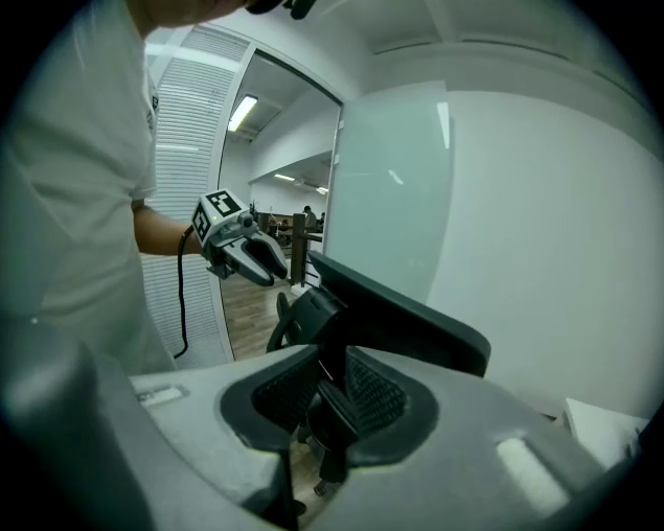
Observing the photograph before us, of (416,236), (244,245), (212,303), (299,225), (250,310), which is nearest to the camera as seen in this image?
(244,245)

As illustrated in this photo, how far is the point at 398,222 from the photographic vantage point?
1106mm

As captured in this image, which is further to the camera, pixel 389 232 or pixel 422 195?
pixel 389 232

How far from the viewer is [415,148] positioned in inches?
35.96

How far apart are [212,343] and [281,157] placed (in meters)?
3.380

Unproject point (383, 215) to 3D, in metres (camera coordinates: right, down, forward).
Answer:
(0.402, -0.391, 1.175)

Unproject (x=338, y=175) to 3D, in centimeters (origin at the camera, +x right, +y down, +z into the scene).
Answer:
(6.0, -87.0, 139.5)

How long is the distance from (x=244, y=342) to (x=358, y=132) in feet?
7.845

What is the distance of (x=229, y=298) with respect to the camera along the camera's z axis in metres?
2.287

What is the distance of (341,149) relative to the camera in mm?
1320

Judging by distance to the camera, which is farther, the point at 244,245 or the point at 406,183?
the point at 406,183

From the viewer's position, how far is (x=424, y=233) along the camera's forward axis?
39.56 inches

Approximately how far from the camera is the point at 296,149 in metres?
2.486

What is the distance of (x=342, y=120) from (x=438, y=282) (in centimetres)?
174.1

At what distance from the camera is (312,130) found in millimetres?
2172

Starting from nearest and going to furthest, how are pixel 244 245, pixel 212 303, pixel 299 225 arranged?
pixel 244 245 → pixel 212 303 → pixel 299 225

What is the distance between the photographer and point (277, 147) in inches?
113.63

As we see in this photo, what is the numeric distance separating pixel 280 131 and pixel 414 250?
374.8cm

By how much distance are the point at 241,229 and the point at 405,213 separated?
1.114m

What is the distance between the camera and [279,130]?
2.800 meters

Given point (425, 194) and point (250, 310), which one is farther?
point (250, 310)

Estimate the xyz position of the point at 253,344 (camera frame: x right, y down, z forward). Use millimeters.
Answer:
(-850, 855, 1504)

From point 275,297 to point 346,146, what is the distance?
237.0 cm
